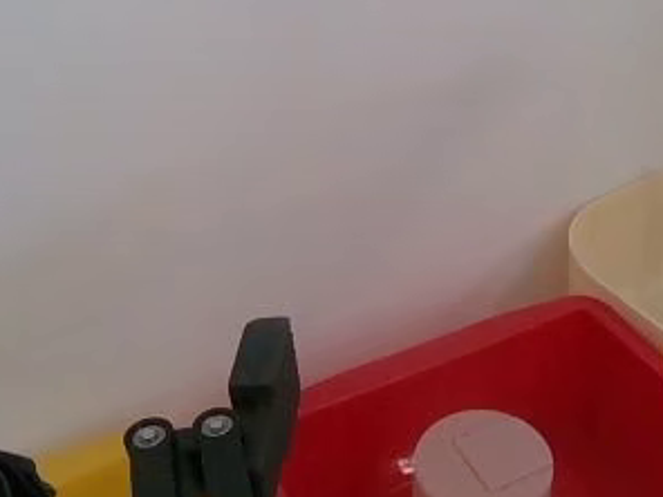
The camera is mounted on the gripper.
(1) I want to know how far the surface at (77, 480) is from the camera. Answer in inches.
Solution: 13.2in
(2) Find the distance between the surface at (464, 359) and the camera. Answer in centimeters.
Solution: 38.1cm
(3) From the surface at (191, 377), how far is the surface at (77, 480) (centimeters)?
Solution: 5.6cm
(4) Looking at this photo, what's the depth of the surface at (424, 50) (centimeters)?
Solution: 35.6cm
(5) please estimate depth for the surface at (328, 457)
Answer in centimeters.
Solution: 37.0cm
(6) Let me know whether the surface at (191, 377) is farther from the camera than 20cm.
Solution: yes
